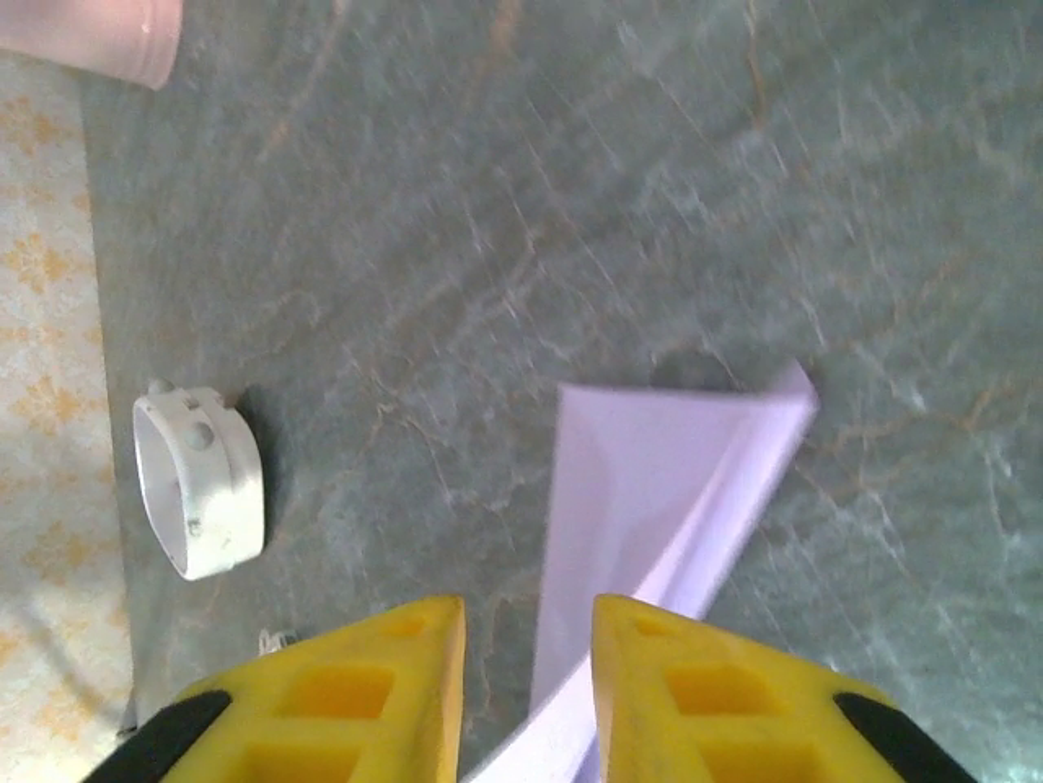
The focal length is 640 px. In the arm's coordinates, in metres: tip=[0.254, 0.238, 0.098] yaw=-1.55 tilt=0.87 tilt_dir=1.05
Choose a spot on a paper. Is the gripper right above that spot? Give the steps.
Paper: pixel (668, 477)
Spot straight below the gripper: (783, 520)
Error right in the picture ≈ -0.032 m
Error up in the picture ≈ 0.006 m
Picture right, in the arm's axes = (cos(yaw), sin(yaw)) = (cos(-1.55), sin(-1.55)) = (0.021, -1.000)
Picture up, in the arm's axes = (-sin(yaw), cos(yaw)) = (1.000, 0.021)
Move = error right · picture right + error up · picture up = -0.032 · (0.021, -1.000) + 0.006 · (1.000, 0.021) = (0.005, 0.032) m
New position = tip + move = (0.254, 0.238) + (0.005, 0.032) = (0.259, 0.270) m
Distance to move = √(0.005² + 0.032²) = 0.032 m
Lined up (within 0.02 m)? 0.032 ≥ 0.02, so no
